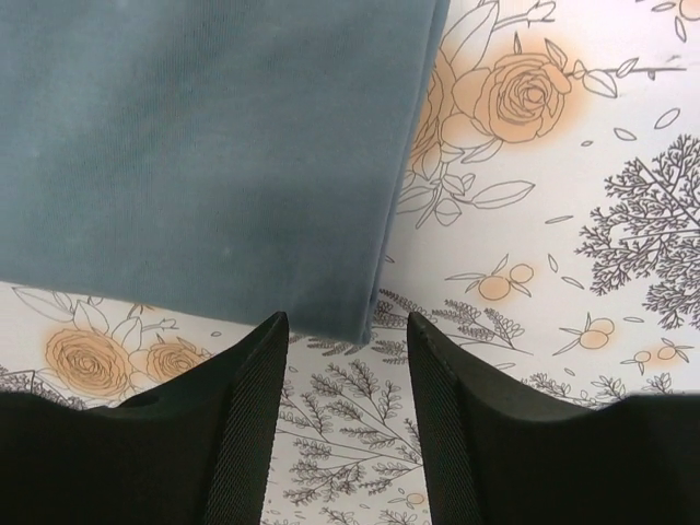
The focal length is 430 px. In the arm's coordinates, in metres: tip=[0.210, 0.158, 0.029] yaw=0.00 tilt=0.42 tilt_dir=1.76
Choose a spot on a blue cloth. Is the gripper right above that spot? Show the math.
Blue cloth: at (205, 152)
Spot straight below the gripper: (349, 302)
Gap right in the picture: about -0.045 m
Gap up in the picture: about 0.055 m
Picture right, in the arm's axes = (cos(yaw), sin(yaw)) = (cos(0.00), sin(0.00)) = (1.000, 0.000)
Picture up, in the arm's axes = (-sin(yaw), cos(yaw)) = (0.000, 1.000)
Move = gap right * picture right + gap up * picture up = -0.045 * (1.000, 0.000) + 0.055 * (0.000, 1.000) = (-0.045, 0.055) m
New position = tip + move = (0.210, 0.158) + (-0.045, 0.055) = (0.165, 0.213) m
Length of the move = sqrt((-0.045)^2 + 0.055^2) = 0.071 m
Lined up (within 0.02 m)? 0.071 >= 0.02, so no
